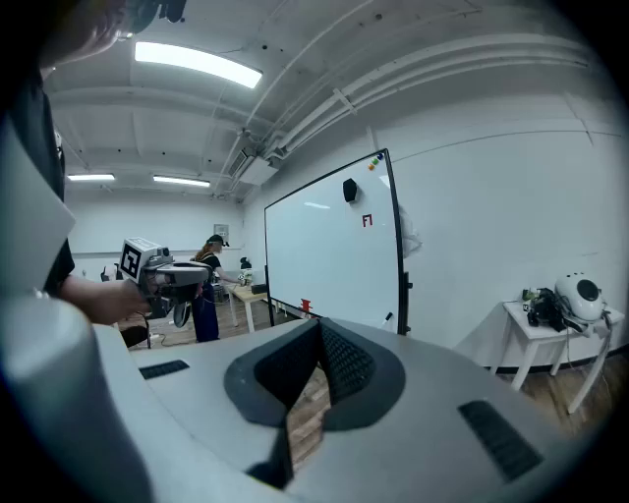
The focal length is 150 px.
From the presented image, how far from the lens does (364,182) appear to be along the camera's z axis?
0.692 metres

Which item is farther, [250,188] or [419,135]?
[250,188]

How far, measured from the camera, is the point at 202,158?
8.298ft

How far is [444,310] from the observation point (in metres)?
1.086

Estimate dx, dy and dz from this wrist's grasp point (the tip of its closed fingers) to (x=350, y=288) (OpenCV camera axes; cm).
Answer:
(18.9, 16.0, 66.3)

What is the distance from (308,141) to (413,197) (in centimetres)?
204.7

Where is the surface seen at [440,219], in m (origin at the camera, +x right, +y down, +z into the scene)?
(1.140, -0.268, 1.114)

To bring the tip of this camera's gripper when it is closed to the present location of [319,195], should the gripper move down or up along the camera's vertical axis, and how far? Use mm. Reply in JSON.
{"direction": "up", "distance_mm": 387}

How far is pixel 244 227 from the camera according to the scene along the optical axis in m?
4.409

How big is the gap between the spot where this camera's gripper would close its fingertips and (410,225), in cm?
64.2

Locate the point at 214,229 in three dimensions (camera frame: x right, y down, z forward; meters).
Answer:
(-3.082, -0.588, 3.967)

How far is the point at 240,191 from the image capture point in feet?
13.081

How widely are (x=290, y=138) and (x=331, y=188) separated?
154.4 centimetres

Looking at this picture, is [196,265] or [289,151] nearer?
[196,265]

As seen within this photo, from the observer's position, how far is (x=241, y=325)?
7.663 ft

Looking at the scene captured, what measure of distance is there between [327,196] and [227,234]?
4.384m

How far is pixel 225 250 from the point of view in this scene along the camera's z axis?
4146mm

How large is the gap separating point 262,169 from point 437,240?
3.010 metres

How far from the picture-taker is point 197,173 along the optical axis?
2847 mm

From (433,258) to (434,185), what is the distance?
2.298 feet

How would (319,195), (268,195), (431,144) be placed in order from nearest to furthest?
(319,195) < (431,144) < (268,195)

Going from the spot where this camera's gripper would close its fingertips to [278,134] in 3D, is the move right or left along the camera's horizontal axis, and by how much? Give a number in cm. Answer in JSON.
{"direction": "left", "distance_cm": 58.6}

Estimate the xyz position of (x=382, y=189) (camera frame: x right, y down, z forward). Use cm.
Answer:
(30.8, -27.7, 62.8)

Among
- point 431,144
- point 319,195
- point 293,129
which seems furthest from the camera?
point 293,129

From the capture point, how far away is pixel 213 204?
394.6cm

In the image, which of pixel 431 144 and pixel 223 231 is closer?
pixel 431 144

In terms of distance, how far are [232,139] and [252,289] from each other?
2777 mm
